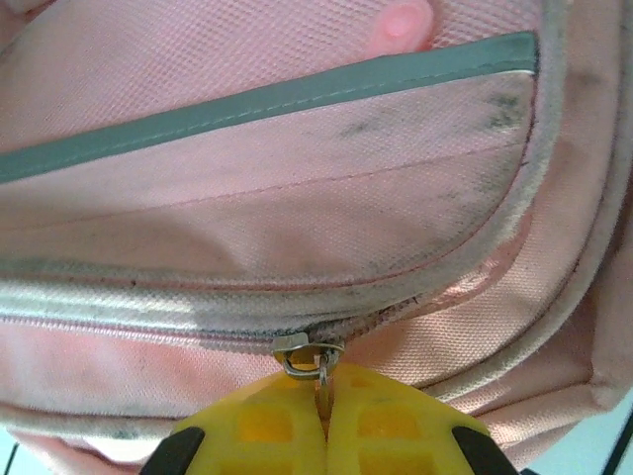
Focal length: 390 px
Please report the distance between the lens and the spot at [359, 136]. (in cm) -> 8.6 cm
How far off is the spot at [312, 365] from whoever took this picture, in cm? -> 8.4 cm
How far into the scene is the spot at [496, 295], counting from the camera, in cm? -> 8.7 cm
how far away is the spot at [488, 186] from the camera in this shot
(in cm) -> 8.0 cm
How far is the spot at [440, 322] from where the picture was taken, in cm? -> 8.9 cm
